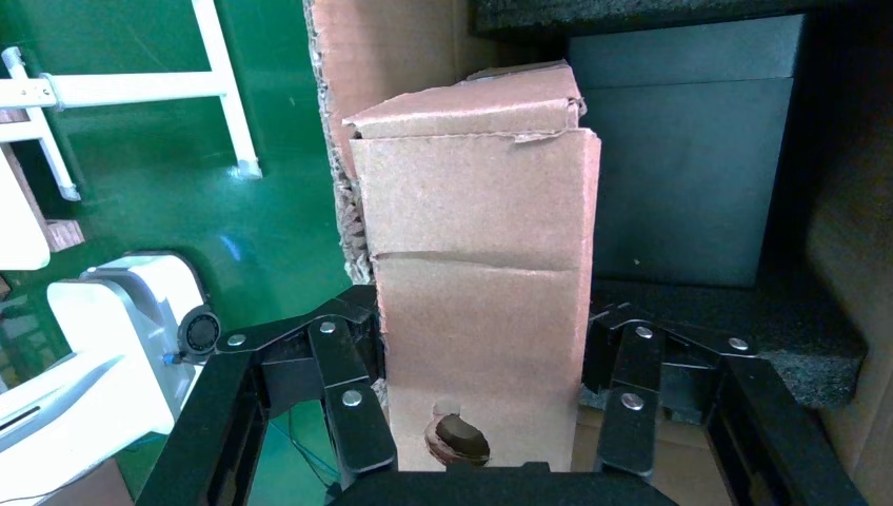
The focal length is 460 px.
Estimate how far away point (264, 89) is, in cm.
122.0
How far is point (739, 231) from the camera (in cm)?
37.1
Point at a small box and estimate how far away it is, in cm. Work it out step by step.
Location: (480, 265)
Opposite edges: (377, 294), (591, 264)
Size in pixels = sqrt((591 - 377)**2 + (294 - 264)**2) = 216 px
Real size ~ 6.2 cm
Distance from the camera = focal length * real size / size in pixels = 460 * 6.2 / 216 = 13.2 cm
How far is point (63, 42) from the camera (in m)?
1.365
